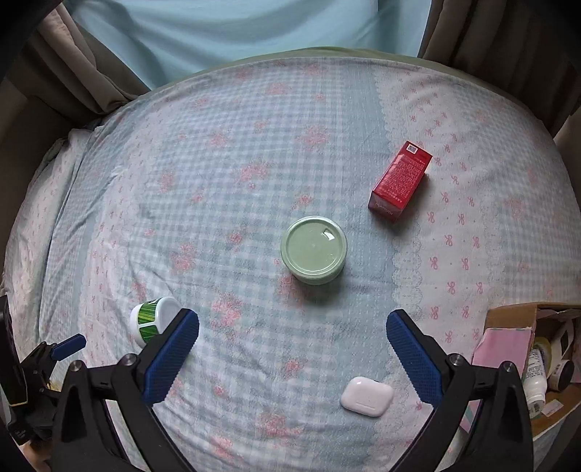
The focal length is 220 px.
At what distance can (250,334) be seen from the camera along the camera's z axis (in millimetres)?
258

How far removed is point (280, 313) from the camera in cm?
25.9

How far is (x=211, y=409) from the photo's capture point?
0.782 feet

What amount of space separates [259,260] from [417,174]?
0.222 m

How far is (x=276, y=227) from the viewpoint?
281 mm

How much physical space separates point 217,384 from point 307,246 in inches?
8.61

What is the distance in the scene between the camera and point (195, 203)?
312mm

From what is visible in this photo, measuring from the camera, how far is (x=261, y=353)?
0.819ft

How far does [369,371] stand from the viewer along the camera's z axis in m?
0.223

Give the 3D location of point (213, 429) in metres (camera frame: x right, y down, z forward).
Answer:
(-0.114, 0.265, 0.229)

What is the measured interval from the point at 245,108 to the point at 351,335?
400 mm

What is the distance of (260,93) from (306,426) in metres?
0.540

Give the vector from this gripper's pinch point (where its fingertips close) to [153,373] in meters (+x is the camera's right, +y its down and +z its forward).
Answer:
(-0.055, 0.012, -0.065)

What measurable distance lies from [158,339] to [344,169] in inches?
11.06

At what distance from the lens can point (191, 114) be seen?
36.8cm

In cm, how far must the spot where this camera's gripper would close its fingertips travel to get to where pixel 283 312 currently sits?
13.5

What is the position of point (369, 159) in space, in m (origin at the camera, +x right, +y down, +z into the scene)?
(0.108, -0.122, 0.279)

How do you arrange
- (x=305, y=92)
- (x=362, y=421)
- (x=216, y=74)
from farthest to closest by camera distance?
(x=216, y=74), (x=305, y=92), (x=362, y=421)

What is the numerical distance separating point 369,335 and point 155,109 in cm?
65.8

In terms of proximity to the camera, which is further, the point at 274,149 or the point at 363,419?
the point at 274,149

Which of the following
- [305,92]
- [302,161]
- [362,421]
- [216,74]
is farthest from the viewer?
[216,74]

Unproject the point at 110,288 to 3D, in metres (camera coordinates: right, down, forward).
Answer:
(-0.339, 0.077, 0.311)

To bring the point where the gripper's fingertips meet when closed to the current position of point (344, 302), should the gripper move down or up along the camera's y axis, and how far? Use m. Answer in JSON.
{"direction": "down", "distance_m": 0.027}

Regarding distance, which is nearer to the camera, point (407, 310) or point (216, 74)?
point (407, 310)

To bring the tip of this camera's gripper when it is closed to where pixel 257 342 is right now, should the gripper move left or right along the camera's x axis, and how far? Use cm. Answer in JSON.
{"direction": "left", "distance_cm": 4.3}

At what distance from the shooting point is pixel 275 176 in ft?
0.974
